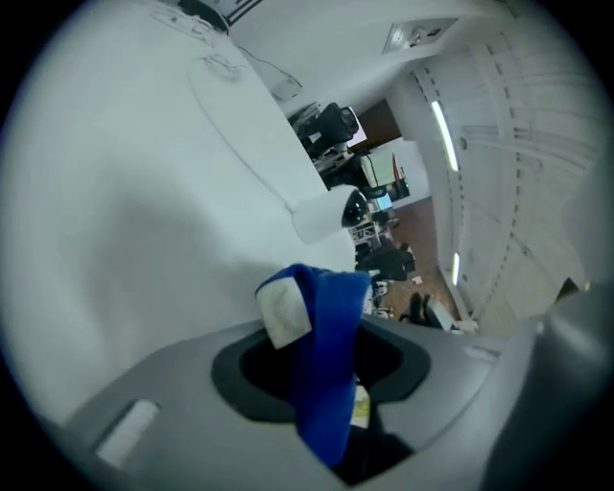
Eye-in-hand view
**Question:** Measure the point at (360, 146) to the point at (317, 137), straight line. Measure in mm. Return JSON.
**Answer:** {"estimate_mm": 3863}

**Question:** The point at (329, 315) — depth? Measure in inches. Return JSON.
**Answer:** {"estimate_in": 3.0}

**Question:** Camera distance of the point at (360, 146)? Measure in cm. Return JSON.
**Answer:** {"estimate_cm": 443.2}

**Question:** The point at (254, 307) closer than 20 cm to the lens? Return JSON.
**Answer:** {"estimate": true}

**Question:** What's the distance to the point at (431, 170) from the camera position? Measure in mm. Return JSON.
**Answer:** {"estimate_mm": 2647}

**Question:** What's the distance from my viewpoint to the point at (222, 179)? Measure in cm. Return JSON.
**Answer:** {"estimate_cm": 12.8}

